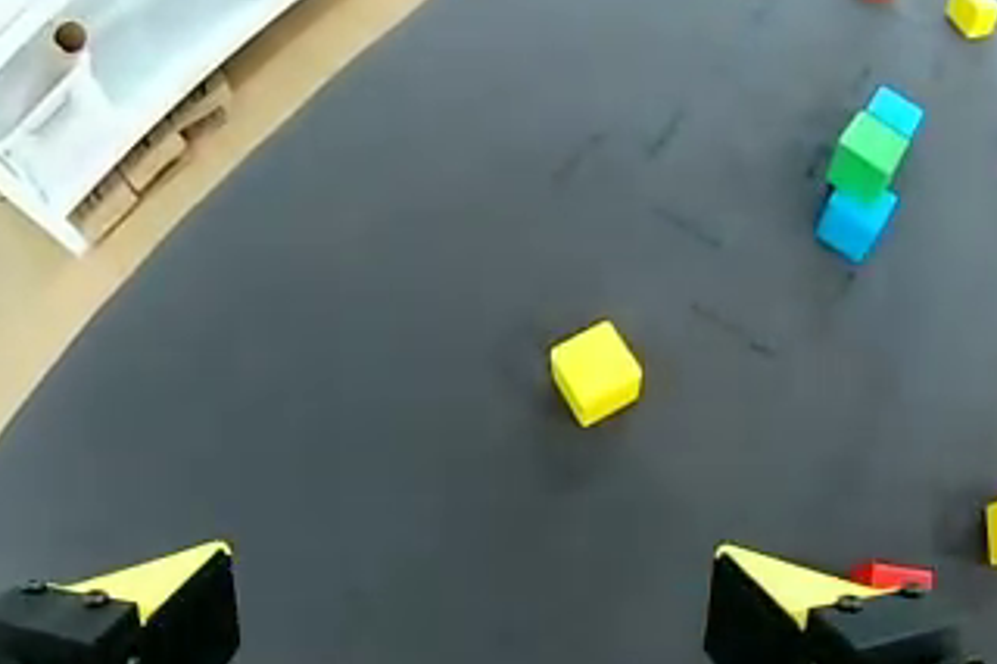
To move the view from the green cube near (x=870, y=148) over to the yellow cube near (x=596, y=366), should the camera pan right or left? Left.
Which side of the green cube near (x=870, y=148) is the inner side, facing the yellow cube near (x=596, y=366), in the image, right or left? Left.
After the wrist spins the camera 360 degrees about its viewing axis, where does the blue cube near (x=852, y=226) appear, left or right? Right.
